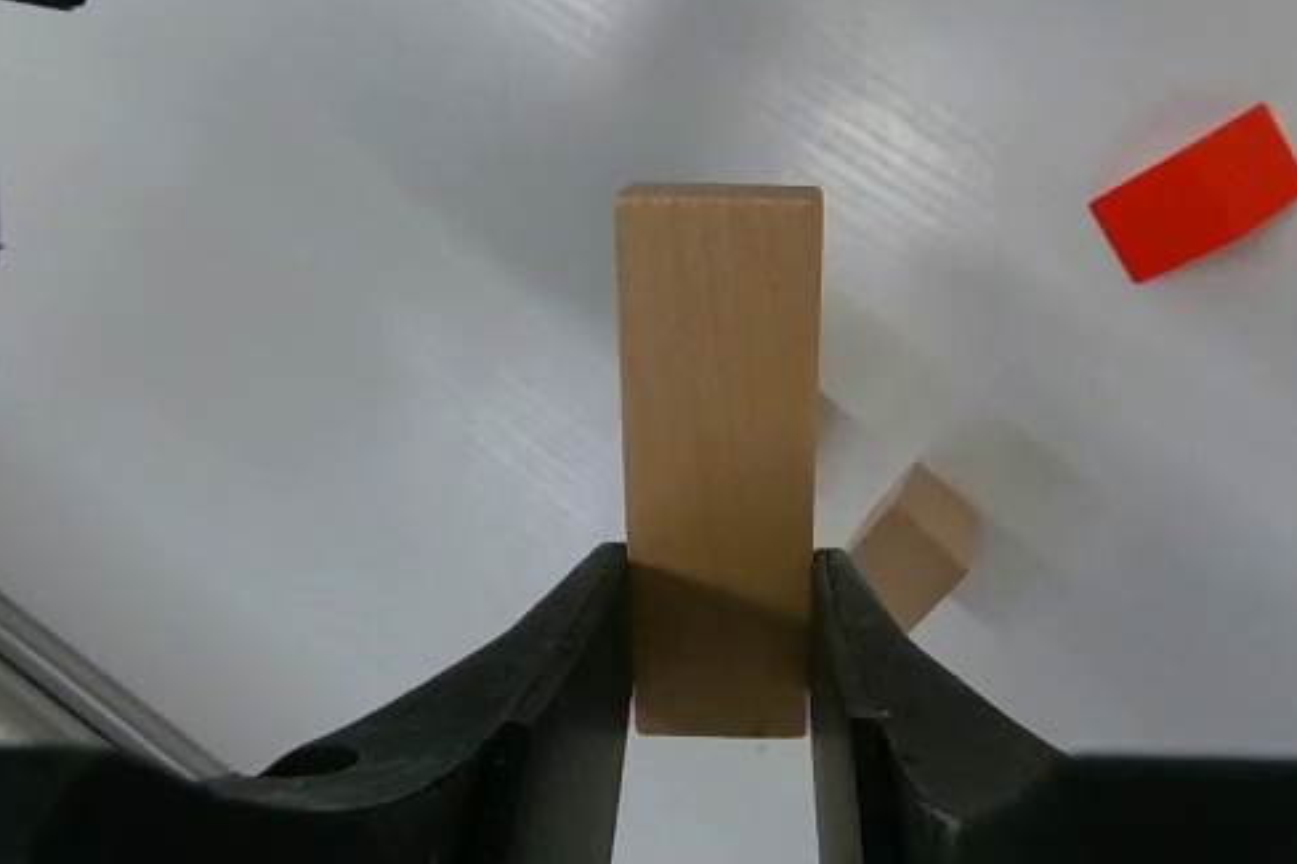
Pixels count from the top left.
[INFO] range to the long tan wooden block at 718,261: 12 cm
